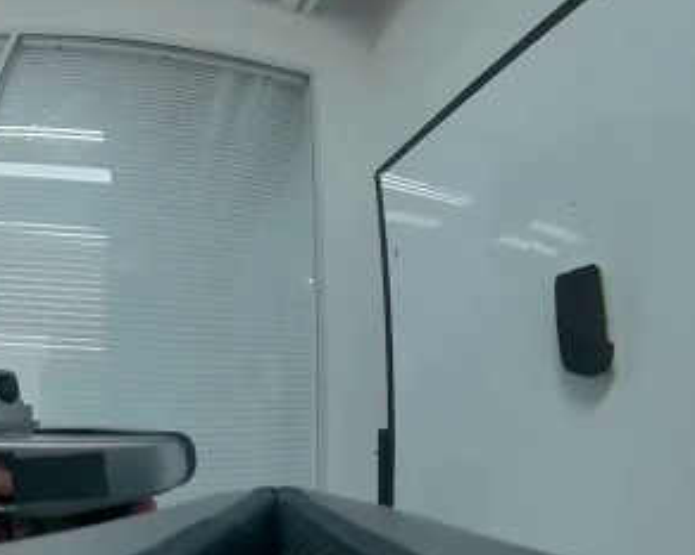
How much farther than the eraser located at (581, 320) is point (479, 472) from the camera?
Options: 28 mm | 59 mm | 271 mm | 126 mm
126 mm
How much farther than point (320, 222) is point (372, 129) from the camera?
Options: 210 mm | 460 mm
210 mm
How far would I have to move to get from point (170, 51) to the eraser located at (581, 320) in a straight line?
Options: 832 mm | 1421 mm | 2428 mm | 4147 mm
1421 mm
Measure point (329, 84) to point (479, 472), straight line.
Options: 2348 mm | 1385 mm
1385 mm
